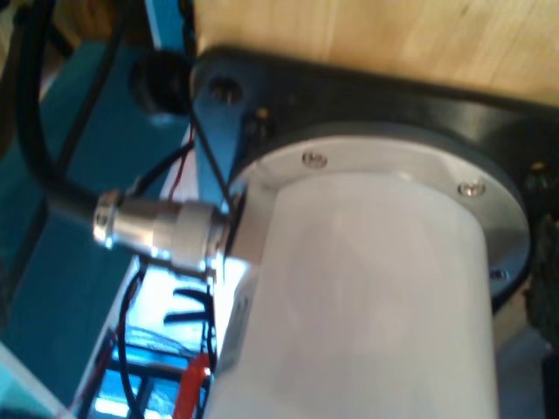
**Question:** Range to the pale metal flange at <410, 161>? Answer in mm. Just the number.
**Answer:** 178

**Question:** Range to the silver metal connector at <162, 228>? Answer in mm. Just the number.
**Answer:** 193

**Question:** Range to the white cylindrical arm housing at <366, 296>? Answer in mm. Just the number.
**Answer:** 150

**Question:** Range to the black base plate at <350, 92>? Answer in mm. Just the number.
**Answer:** 168

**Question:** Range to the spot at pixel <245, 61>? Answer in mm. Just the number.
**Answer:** 168

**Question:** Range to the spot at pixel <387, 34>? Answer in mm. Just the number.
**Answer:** 157

